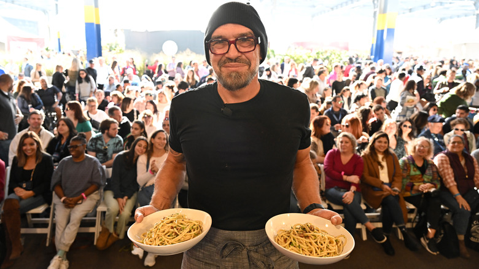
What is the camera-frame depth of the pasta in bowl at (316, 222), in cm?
128.3
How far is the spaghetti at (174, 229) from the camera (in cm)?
129.0
